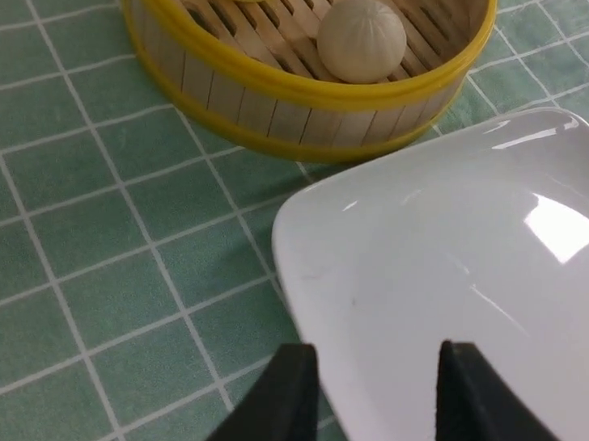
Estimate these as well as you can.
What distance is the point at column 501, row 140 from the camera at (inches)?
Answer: 17.6 inches.
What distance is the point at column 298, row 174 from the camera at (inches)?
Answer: 16.7 inches.
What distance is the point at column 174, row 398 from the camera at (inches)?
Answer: 13.8 inches.
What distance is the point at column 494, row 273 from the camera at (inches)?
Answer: 16.2 inches.
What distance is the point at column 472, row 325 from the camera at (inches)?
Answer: 15.4 inches.
